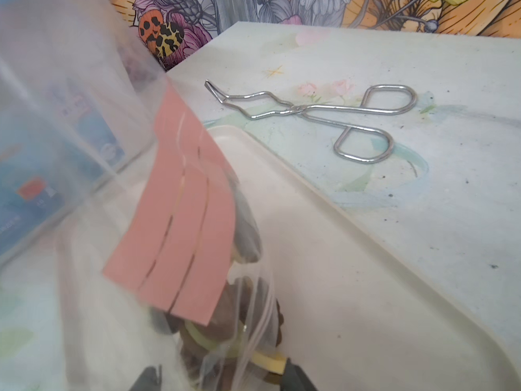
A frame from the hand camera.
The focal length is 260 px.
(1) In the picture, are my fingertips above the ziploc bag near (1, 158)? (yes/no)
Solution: No.
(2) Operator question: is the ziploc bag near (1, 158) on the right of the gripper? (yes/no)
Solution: no
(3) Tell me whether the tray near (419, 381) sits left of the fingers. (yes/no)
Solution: no
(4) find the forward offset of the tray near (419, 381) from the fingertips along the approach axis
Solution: 25mm more.
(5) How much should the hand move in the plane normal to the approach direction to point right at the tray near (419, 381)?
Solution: Move 99mm right and 37mm down.
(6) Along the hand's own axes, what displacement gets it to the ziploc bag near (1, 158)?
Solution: You'd move 192mm left, 35mm up and 164mm forward.
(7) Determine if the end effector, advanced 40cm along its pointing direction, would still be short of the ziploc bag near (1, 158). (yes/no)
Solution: no
